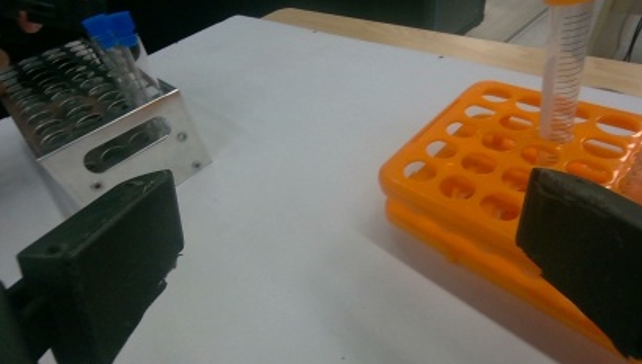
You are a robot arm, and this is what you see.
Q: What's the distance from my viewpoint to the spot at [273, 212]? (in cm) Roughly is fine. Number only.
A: 25
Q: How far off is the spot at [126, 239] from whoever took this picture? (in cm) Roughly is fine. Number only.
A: 7
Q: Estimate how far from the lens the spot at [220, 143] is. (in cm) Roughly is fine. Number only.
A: 33
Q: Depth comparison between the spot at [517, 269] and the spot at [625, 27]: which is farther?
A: spot at [625, 27]
